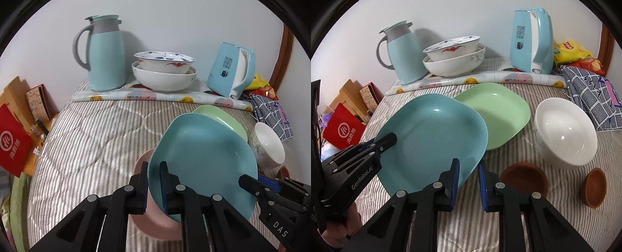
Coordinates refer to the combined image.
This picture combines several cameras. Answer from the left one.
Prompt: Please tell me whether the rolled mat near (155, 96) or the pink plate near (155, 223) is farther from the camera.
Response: The rolled mat

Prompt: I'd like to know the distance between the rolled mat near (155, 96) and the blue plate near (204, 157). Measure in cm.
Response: About 20.6 cm

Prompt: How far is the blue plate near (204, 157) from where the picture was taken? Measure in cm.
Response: About 14.9 cm

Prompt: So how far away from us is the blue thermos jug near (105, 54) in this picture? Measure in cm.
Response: About 24.8 cm

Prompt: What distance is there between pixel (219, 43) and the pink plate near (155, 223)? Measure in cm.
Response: About 58.4 cm

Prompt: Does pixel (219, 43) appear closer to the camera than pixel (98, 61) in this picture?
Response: No

